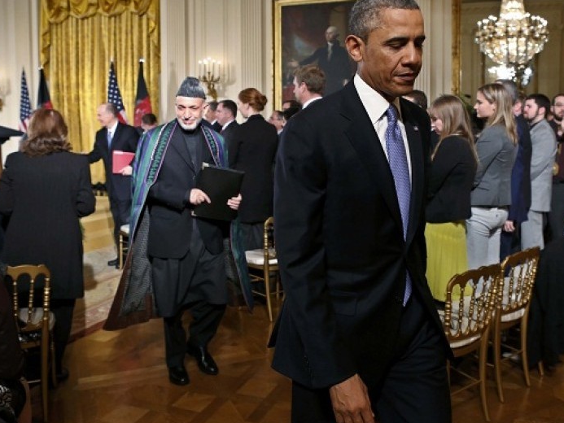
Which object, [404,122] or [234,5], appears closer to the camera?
[404,122]

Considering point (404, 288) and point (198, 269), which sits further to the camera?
point (198, 269)

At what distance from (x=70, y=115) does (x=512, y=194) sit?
9907 mm

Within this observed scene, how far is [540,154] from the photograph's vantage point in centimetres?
590

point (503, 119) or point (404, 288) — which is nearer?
point (404, 288)

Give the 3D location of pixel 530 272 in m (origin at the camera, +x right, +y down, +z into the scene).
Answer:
(1.43, 0.35, 3.86)

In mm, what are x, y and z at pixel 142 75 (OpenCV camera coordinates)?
(-2373, -2325, 11525)

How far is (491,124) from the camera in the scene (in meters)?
4.74

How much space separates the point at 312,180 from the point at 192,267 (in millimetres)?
2399

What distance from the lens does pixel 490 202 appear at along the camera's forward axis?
4.73 metres

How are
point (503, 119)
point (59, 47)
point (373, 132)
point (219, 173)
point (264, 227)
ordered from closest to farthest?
point (373, 132) < point (219, 173) < point (503, 119) < point (264, 227) < point (59, 47)

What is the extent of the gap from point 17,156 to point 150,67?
28.4 ft

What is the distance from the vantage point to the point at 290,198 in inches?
67.4

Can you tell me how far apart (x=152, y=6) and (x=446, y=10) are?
5192mm

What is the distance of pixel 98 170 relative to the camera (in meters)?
13.0

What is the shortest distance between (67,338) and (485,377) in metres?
2.55

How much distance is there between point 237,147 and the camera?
6243 mm

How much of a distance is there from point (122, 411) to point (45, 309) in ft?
2.33

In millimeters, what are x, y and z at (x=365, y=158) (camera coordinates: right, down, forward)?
(216, -137, 1737)

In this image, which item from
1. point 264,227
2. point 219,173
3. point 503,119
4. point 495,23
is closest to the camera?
point 219,173

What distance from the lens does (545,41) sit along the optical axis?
9.92 meters

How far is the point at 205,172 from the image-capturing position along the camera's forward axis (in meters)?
3.86

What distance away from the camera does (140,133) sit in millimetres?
8588
